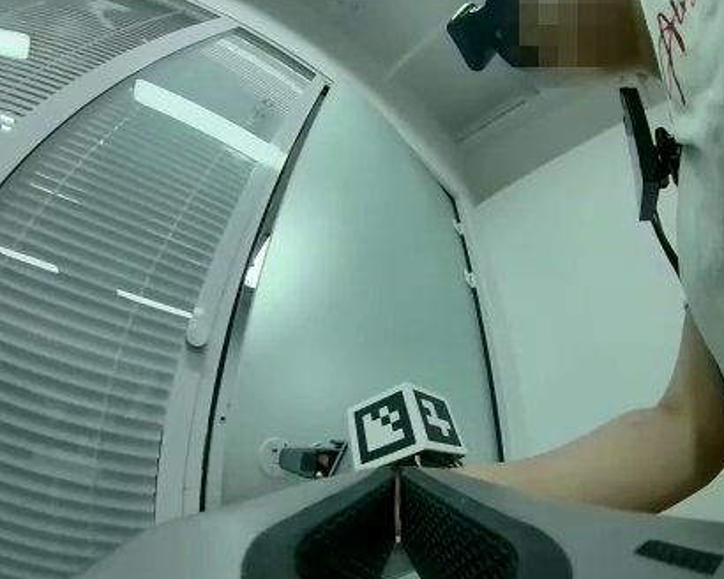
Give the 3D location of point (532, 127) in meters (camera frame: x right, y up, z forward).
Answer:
(1.179, 1.236, 1.620)

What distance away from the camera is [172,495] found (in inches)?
8.78

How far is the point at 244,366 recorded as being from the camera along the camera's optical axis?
1.244ft

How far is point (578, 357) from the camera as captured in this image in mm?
782

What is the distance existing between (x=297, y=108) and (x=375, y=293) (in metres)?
0.606

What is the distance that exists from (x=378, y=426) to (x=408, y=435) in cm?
3.4

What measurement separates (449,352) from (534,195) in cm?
109.9

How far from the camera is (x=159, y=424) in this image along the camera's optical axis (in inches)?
10.30

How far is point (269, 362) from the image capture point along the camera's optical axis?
16.03 inches

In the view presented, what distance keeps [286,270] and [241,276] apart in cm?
10.2

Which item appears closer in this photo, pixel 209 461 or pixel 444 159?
pixel 209 461

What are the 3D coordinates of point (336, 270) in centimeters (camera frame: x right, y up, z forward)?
(-5.6, 4.1, 58.9)

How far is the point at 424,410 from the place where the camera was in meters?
0.227

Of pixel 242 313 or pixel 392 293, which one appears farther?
pixel 392 293

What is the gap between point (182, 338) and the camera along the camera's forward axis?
1.077 feet

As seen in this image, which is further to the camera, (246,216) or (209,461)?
(246,216)

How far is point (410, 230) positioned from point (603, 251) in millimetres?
826

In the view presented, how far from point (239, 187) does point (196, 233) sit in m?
0.140

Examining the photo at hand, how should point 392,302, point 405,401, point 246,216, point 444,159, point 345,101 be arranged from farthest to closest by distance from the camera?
point 444,159, point 345,101, point 392,302, point 246,216, point 405,401

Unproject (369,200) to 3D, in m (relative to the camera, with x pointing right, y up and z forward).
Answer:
(0.021, 0.267, 0.799)

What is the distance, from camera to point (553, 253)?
1.042 meters

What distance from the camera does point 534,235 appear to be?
1157mm

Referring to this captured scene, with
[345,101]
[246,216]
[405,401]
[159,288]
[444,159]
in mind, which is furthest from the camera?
[444,159]
